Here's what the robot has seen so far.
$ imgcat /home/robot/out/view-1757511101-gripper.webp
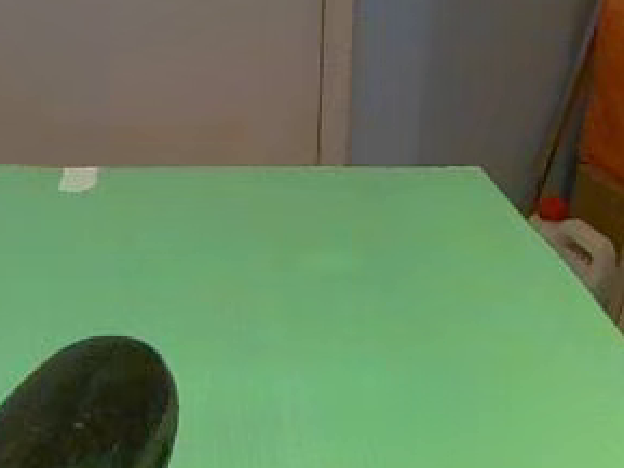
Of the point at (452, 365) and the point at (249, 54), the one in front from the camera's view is the point at (452, 365).
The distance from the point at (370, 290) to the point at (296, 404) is 3.8 inches.
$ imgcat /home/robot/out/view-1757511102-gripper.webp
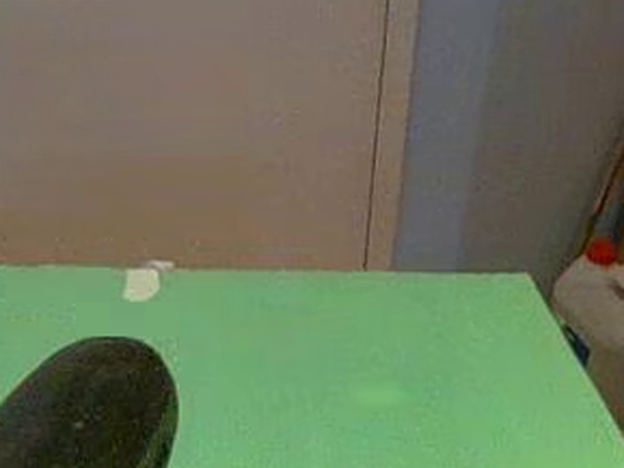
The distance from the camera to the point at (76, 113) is 36.1 inches.
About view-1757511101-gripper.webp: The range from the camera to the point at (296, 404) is 12.2 inches.
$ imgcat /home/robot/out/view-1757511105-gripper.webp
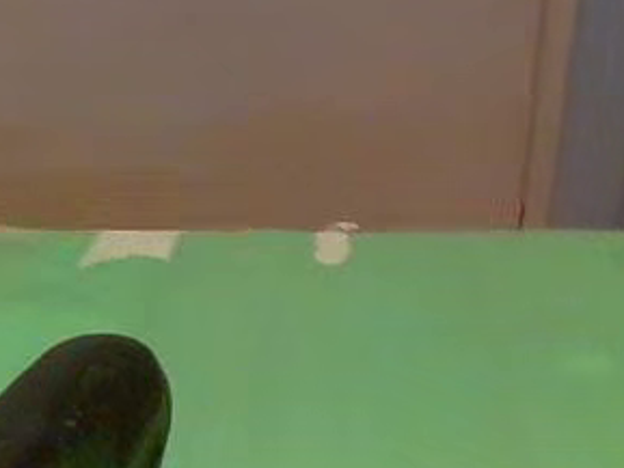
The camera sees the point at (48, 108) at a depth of 35.7 inches.
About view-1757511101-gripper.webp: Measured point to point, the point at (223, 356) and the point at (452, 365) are 3.5 inches apart.
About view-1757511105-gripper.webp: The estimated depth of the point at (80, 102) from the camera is 35.6 inches.
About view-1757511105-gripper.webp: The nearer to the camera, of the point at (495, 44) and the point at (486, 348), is the point at (486, 348).
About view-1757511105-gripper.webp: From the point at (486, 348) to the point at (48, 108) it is 24.8 inches.
